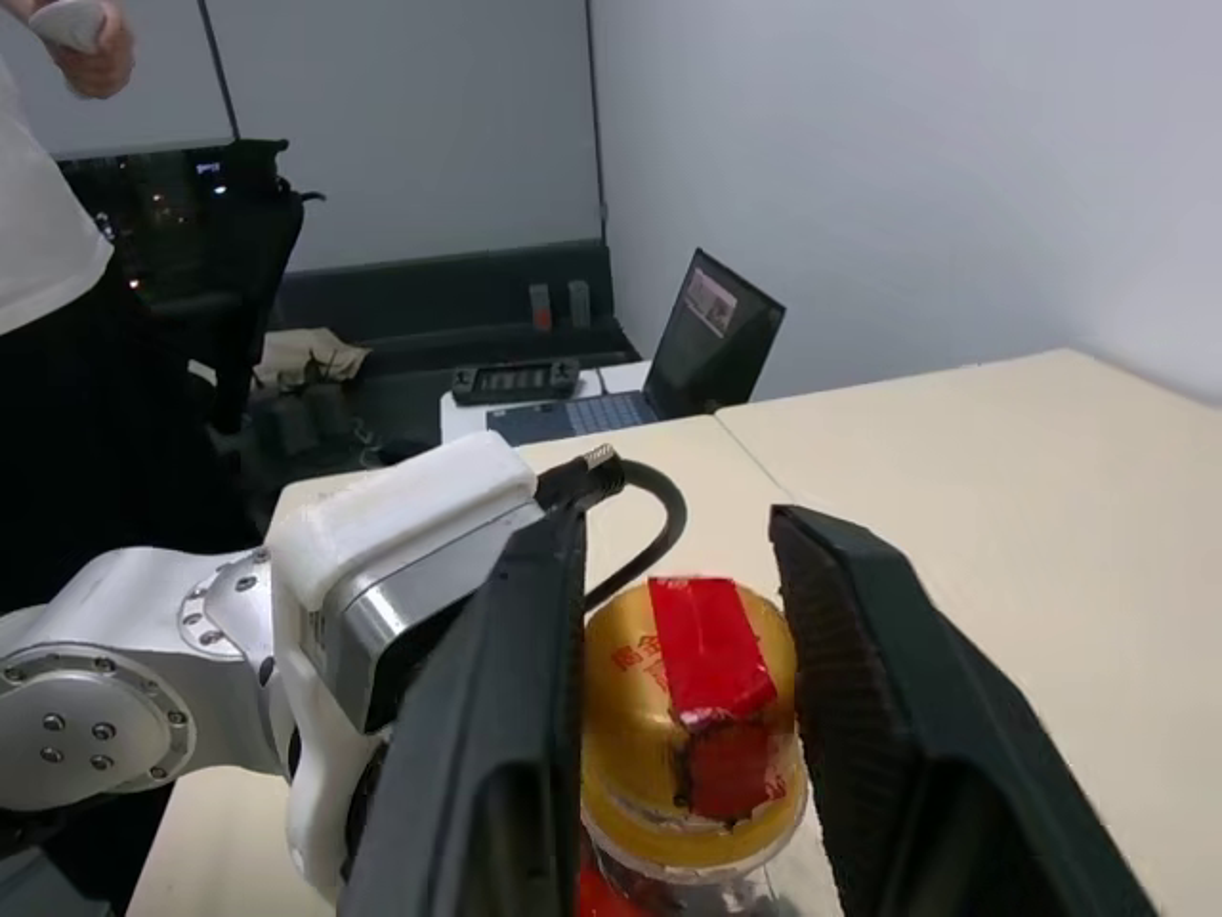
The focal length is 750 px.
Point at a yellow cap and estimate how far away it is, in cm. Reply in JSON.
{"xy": [642, 810], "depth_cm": 8.7}
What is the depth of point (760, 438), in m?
0.66
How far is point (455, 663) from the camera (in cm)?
6.6
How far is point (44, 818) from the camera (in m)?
0.23
